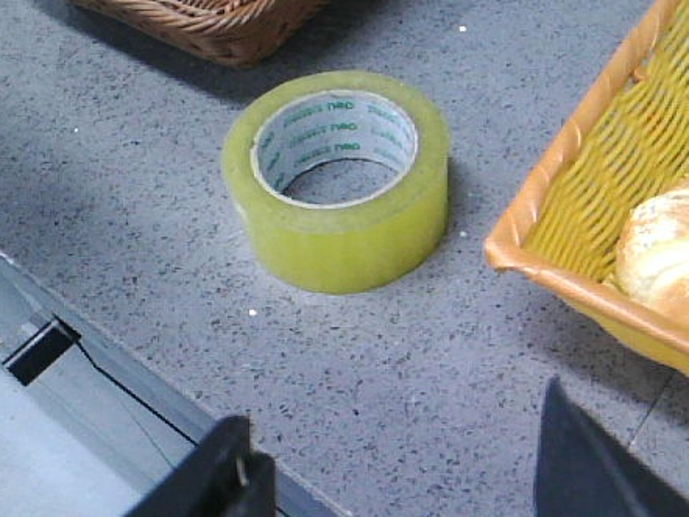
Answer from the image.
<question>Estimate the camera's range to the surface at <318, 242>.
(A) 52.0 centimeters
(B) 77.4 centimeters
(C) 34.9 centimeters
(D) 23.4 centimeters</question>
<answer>(C) 34.9 centimeters</answer>
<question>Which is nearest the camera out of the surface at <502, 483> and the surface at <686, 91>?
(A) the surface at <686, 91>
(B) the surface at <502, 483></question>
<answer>(B) the surface at <502, 483></answer>
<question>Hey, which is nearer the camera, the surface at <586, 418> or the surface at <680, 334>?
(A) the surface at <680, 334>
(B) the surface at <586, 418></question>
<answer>(B) the surface at <586, 418></answer>
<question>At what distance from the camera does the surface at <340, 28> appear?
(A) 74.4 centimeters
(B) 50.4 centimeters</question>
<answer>(B) 50.4 centimeters</answer>
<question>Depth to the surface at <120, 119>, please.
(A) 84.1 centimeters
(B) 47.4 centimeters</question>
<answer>(B) 47.4 centimeters</answer>
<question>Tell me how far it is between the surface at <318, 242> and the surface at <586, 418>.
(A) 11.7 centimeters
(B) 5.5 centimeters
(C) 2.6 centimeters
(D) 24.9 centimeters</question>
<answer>(D) 24.9 centimeters</answer>
